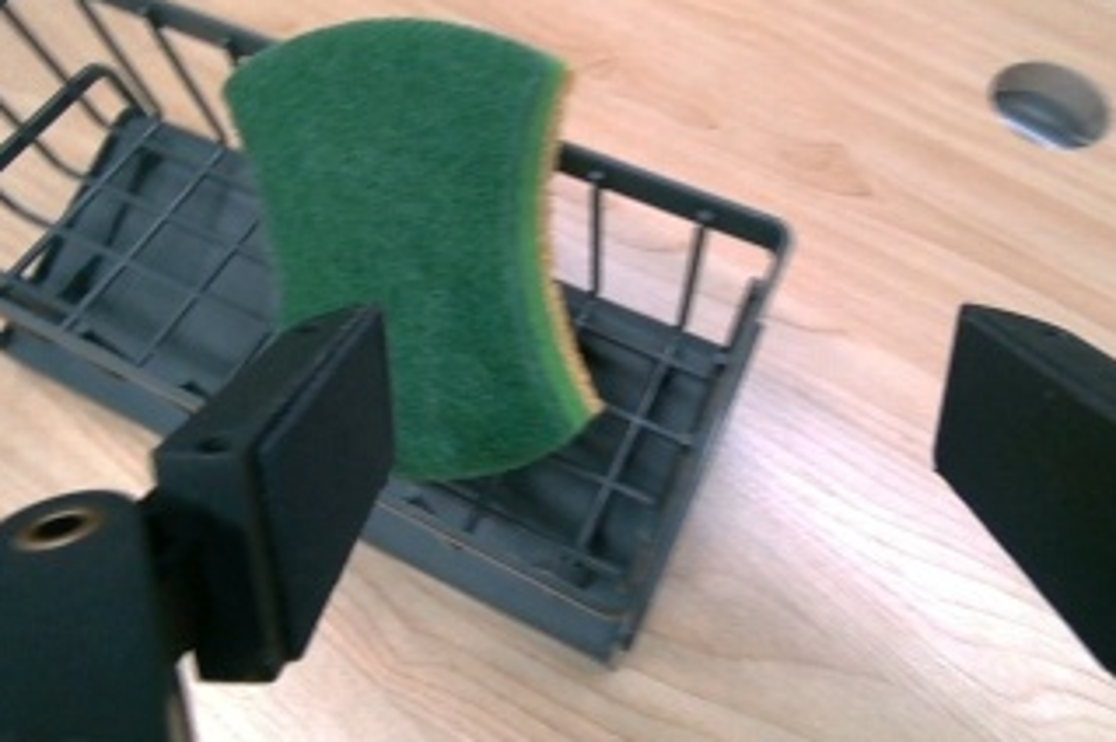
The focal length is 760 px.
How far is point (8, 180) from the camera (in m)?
0.31
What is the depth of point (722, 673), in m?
0.22
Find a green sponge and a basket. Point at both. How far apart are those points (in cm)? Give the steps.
Green sponge: at (397, 110), depth: about 15.9 cm
Basket: at (47, 194), depth: about 30.5 cm
Difference in the image plane: about 18.2 cm
Depth difference = 30.5 - 15.9 = 14.6 cm
Distance = sqrt(difference in the image plane^2 + depth difference^2) = sqrt(18.2^2 + 14.6^2) = 23.3 cm
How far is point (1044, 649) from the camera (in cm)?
22.0
